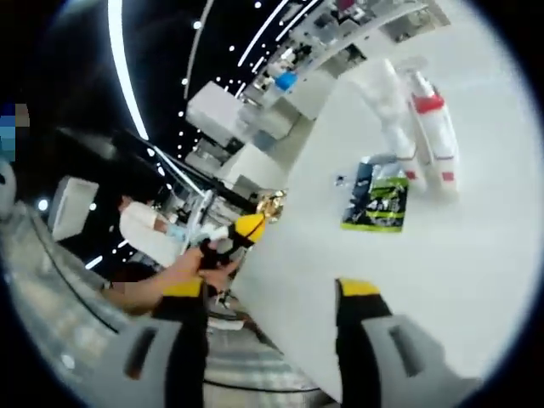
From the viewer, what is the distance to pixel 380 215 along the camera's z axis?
0.782 feet

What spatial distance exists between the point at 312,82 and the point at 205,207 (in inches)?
94.89

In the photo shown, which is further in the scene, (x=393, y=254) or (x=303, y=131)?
(x=303, y=131)

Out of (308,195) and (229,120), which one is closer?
(308,195)

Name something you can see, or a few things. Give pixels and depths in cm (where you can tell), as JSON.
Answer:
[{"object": "green packet", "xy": [378, 202], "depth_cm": 25.4}, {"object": "white bottle", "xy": [393, 115], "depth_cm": 13.9}, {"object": "table", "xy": [442, 280]}, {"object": "red-and-white spray bottle", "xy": [435, 127]}]

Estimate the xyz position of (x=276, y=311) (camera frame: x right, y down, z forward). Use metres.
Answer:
(0.010, 0.208, 0.294)

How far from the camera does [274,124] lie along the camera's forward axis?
3.30 m

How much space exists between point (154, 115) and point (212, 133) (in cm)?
175.5

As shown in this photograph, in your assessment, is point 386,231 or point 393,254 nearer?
point 393,254

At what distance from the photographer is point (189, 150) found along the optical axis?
4.75 m

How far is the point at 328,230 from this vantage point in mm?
319

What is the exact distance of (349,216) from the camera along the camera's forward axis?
29.4cm

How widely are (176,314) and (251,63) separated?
571.3 centimetres

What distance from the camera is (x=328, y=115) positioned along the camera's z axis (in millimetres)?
642

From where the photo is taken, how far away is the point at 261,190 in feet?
6.88

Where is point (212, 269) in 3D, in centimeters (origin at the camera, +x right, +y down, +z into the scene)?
(-11.0, 12.7, 30.5)

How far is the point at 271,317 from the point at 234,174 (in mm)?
1723

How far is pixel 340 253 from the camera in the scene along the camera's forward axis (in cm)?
26.8
